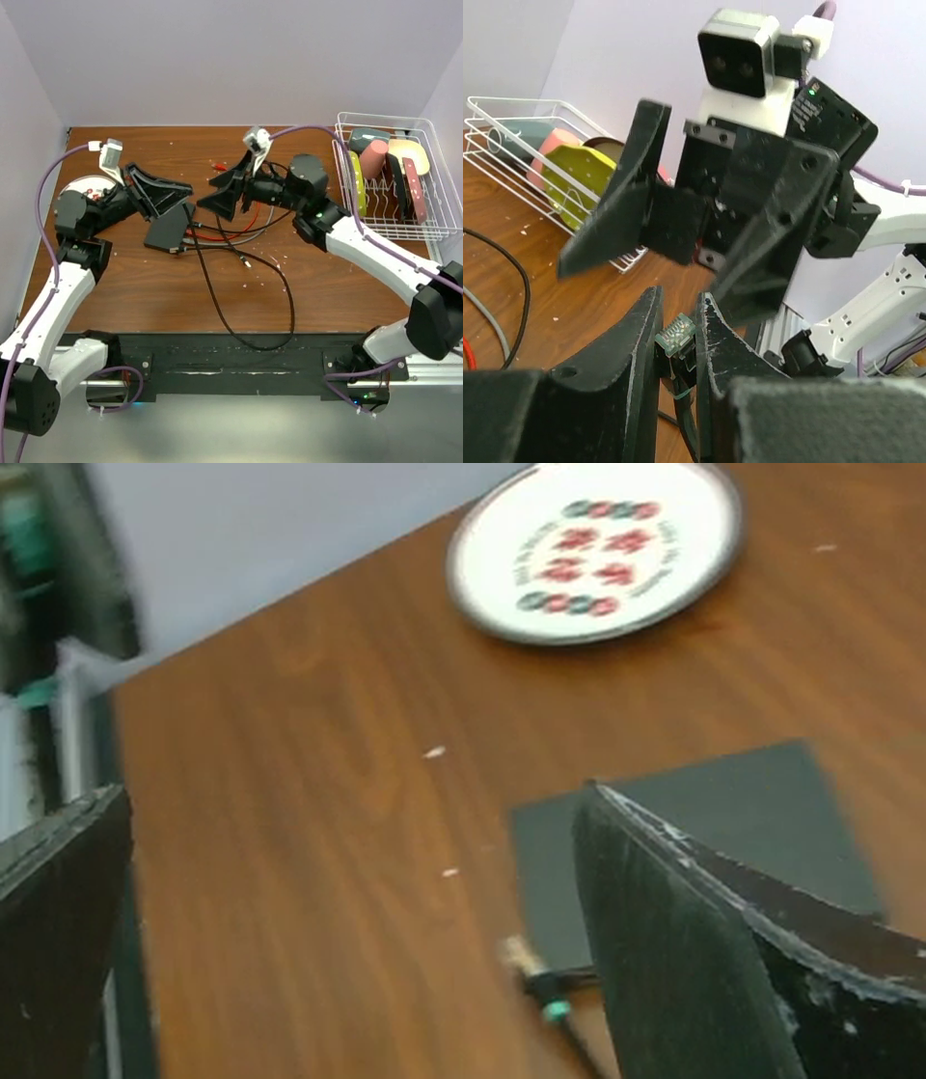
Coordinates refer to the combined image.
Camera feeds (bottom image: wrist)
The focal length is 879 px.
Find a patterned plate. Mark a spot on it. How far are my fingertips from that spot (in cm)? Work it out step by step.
Where the fingertips would meet: pixel (348, 801), depth ~ 14.9 cm
Patterned plate: pixel (595, 548), depth ~ 61.5 cm
Forward = object depth - fingertip depth = 61.5 - 14.9 = 46.6 cm
Right of the fingertips ~ 16.9 cm
Down from the fingertips ~ -12.2 cm
Total distance = sqrt(forward**2 + right**2 + down**2) = sqrt(46.6**2 + 16.9**2 + (-12.2)**2) = 51.0 cm
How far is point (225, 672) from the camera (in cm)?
69.0
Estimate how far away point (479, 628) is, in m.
0.62
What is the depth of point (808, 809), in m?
0.42
